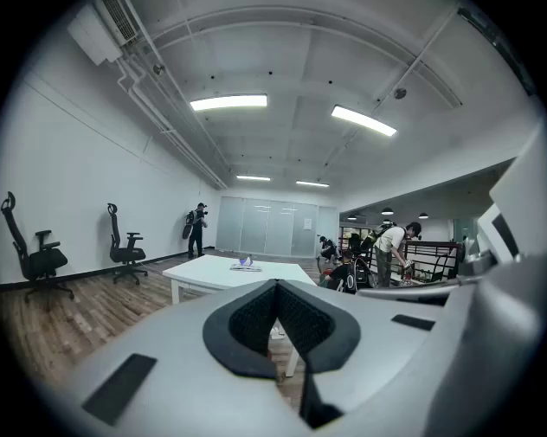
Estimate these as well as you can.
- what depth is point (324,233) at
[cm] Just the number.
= 536.2
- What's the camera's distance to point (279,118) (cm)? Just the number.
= 275.2
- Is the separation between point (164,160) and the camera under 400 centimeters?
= yes
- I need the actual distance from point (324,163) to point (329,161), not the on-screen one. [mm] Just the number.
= 172
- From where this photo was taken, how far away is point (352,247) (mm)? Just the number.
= 3516
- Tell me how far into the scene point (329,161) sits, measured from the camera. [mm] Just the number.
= 4275
